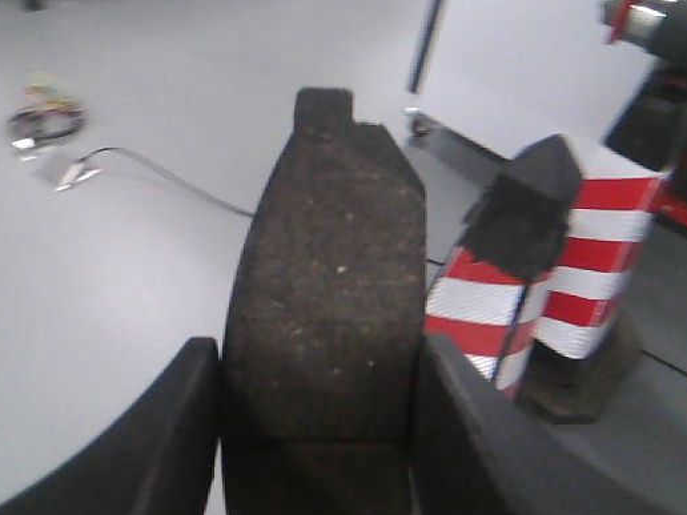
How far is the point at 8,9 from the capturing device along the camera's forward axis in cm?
221.6

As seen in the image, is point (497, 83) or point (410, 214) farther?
point (497, 83)

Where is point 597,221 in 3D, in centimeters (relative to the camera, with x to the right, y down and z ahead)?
(44.8, -6.5, 118.5)

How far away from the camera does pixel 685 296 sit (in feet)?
5.46

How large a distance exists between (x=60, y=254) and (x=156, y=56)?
0.95m

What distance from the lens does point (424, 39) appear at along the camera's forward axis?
1.80 meters

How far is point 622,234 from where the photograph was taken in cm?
116.8

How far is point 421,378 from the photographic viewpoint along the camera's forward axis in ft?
0.37

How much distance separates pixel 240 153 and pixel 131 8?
964mm

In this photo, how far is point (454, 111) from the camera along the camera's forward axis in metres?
1.85

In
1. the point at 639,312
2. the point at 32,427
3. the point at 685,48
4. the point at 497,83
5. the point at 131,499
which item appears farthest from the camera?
the point at 497,83

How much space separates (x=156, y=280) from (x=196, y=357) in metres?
1.38

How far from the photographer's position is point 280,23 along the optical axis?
242.7 cm

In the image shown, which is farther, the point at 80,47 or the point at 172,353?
the point at 80,47

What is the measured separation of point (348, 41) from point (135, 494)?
8.056 feet

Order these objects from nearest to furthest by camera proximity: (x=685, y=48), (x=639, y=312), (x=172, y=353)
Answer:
(x=685, y=48) < (x=172, y=353) < (x=639, y=312)

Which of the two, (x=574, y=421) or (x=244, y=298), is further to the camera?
(x=574, y=421)

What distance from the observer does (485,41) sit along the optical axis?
167.2 centimetres

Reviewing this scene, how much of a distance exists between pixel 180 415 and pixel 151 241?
149.2 centimetres

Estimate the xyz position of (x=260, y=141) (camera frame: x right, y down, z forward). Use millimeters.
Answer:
(-241, -334, 1868)

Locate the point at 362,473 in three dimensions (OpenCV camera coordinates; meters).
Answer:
(0.003, 0.038, 0.118)

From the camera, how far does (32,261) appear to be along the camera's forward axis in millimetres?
1427

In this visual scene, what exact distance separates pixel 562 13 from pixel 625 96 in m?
0.24
